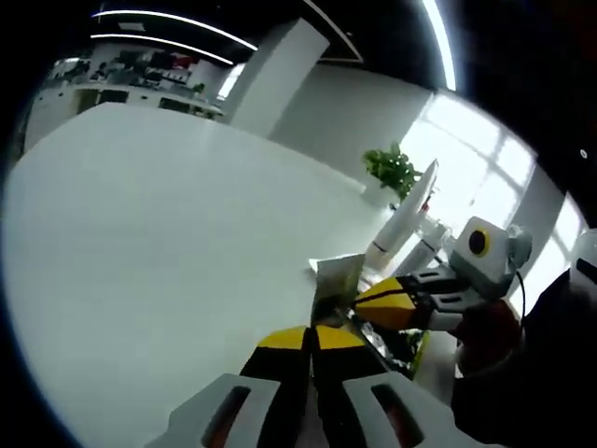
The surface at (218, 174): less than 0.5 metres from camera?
Yes
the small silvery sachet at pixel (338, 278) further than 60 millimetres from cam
Yes
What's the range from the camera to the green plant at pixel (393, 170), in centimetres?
It's 93.7 centimetres away.
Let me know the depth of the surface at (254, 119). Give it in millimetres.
Roughly 2455 millimetres from the viewpoint.
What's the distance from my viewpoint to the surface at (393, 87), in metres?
It's 2.181 metres away.
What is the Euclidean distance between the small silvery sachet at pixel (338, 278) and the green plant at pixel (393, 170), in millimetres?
Best guess: 990 millimetres.
